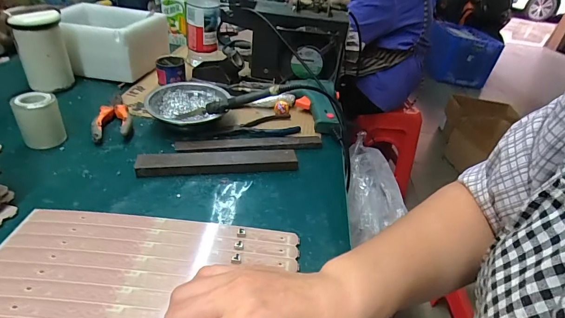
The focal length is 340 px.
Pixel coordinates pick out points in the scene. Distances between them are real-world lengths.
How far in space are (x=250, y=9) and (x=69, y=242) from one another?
484 millimetres

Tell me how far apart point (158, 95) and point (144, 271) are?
31.7 cm

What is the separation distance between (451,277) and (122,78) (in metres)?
0.61

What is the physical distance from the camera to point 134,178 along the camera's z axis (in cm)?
43.1

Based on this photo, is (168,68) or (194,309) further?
(168,68)

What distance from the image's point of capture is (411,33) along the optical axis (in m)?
1.25

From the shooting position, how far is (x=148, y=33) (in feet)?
2.13

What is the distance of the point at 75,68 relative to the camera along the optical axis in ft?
2.02

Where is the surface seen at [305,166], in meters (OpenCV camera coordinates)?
(0.034, 0.010, 0.494)

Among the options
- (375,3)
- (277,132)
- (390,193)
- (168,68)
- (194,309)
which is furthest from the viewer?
(375,3)

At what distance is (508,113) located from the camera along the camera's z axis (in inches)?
81.90

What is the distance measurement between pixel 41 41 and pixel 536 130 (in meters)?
0.65

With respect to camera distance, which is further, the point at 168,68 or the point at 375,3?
the point at 375,3

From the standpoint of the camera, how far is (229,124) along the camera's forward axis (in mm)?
553

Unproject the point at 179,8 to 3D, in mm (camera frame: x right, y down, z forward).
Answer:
(-237, -345, 788)

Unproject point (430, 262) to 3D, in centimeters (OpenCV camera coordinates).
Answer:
(12.5, 8.7, 29.0)

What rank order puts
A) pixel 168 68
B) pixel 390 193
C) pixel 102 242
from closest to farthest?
pixel 102 242
pixel 168 68
pixel 390 193

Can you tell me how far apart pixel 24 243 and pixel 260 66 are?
1.647 ft

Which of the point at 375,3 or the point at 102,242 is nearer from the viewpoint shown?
the point at 102,242

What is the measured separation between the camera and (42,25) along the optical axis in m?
0.52

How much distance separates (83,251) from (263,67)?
19.25 inches

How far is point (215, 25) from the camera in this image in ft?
2.25

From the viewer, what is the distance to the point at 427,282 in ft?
0.95
